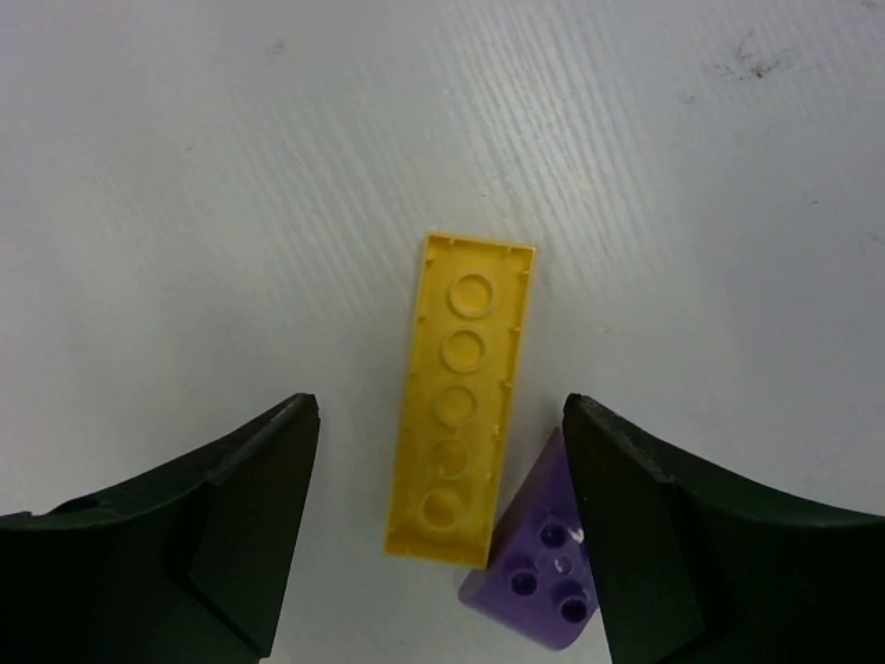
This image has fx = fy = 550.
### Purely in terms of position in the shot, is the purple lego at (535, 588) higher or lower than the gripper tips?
lower

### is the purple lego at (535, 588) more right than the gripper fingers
yes

